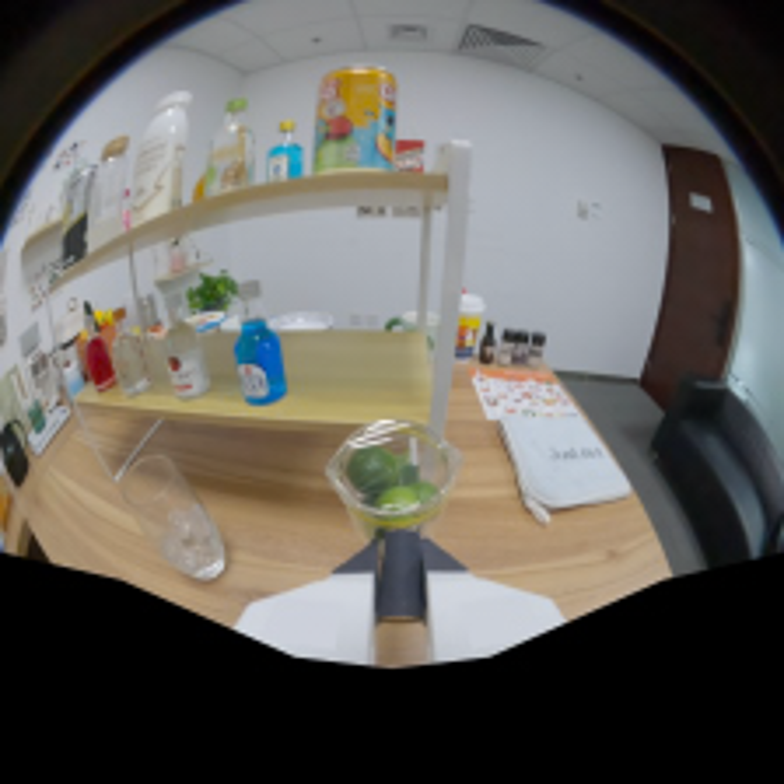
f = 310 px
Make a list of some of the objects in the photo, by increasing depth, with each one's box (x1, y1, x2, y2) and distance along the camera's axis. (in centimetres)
clear drinking glass: [119, 455, 224, 581], 17.1 cm
blue liquid bottle: [234, 301, 287, 406], 21.4 cm
clear glass bottle: [266, 119, 304, 182], 21.6 cm
clear glass bottle: [164, 294, 210, 399], 22.5 cm
clear glass bottle: [511, 329, 528, 364], 65.7 cm
small dark bottle: [480, 322, 497, 364], 65.9 cm
green potted plant: [186, 270, 238, 312], 127.3 cm

